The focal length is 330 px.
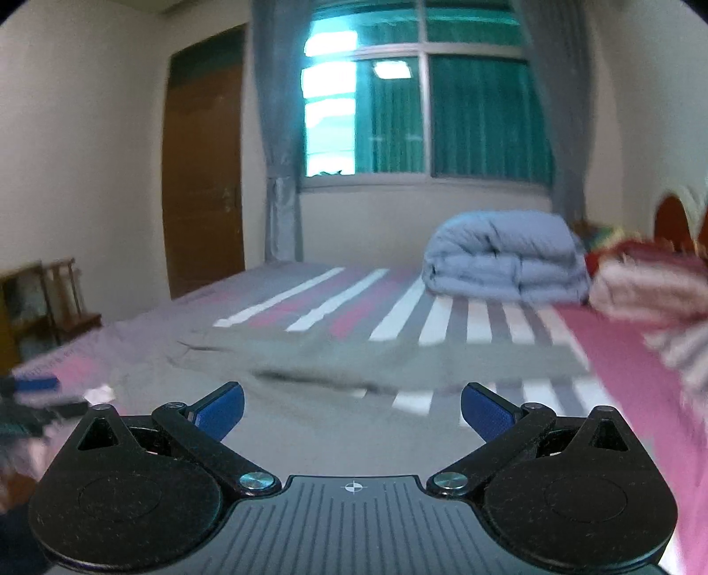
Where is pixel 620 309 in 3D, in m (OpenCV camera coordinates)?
(0.777, 0.018, 0.736)

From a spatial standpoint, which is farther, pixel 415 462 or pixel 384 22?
pixel 384 22

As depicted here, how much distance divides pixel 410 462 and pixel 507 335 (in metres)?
0.439

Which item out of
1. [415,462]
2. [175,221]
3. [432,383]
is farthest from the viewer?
[175,221]

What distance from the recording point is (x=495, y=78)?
145.5cm

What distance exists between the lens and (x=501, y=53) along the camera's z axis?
4.469ft

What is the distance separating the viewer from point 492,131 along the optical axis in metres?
1.565

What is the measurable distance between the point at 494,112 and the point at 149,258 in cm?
257.6

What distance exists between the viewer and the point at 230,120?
6.097ft

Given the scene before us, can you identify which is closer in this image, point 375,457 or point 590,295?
point 375,457

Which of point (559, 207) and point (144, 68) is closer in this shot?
point (559, 207)

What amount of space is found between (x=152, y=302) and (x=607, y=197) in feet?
10.421

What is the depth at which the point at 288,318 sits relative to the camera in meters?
0.826

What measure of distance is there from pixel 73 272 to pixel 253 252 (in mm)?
1269

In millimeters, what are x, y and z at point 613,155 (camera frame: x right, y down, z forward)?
(1471, -838, 1306)

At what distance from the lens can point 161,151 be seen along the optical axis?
6.739 feet

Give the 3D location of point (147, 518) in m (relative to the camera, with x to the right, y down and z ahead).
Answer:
(-0.035, 0.036, 0.038)

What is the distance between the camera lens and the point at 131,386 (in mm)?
450

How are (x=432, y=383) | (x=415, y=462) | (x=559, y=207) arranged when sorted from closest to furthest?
(x=415, y=462), (x=432, y=383), (x=559, y=207)

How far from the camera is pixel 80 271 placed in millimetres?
1602

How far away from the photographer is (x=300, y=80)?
163.8 cm

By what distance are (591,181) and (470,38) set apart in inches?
43.22

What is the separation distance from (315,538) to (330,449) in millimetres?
352
